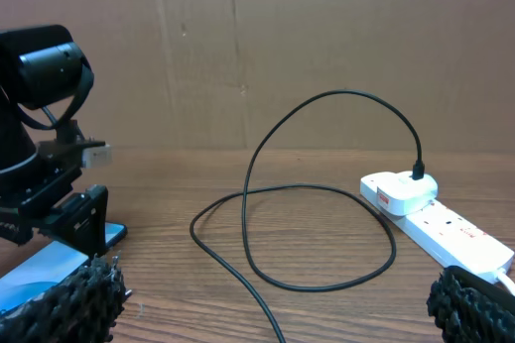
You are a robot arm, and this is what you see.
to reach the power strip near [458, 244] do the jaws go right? yes
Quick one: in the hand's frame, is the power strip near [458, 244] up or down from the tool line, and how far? The gripper should go 143 mm down.
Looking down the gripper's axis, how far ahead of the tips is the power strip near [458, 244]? Estimated 197 mm.
